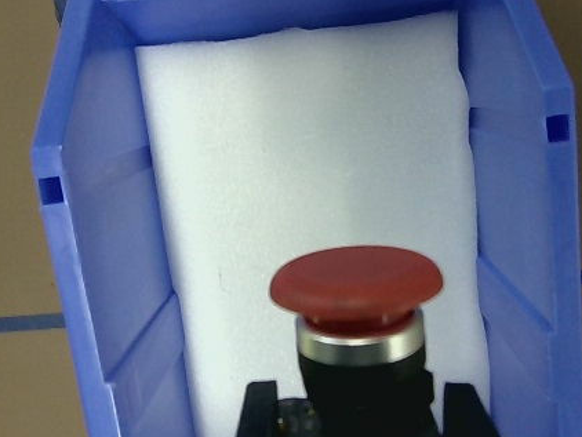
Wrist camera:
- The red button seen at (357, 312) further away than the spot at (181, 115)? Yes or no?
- No.
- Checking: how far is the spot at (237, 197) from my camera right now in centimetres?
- Approx. 34.4 cm.
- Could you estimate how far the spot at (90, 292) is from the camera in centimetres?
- Approx. 26.4 cm.
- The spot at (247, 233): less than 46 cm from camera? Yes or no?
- Yes.
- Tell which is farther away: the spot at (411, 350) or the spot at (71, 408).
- The spot at (71, 408).
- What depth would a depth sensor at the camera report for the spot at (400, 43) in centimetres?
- Approx. 32.3 cm.
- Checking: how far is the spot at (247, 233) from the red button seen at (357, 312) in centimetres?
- Approx. 19.8 cm.
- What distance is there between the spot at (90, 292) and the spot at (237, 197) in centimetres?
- Approx. 10.4 cm.
